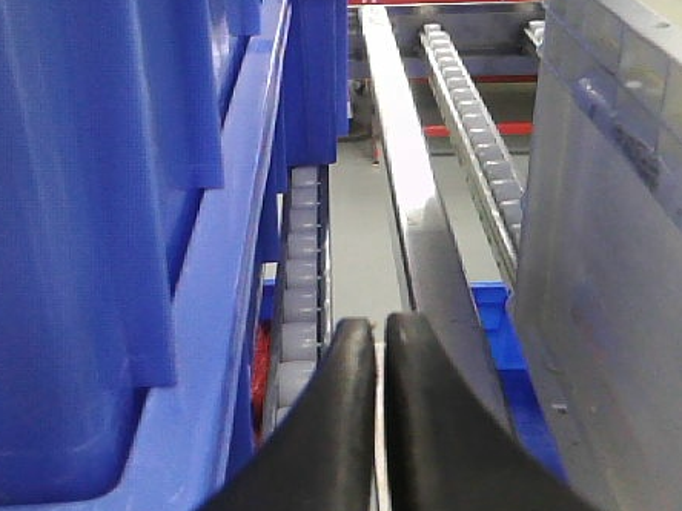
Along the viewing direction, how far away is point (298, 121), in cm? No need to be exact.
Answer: 66 cm.
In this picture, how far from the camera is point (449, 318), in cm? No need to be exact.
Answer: 44 cm.
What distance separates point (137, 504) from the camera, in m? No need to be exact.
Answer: 0.16 m.
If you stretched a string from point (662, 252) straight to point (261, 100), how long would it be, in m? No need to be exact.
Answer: 0.19 m.
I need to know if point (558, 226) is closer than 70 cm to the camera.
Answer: Yes.
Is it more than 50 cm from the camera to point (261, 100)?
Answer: No.
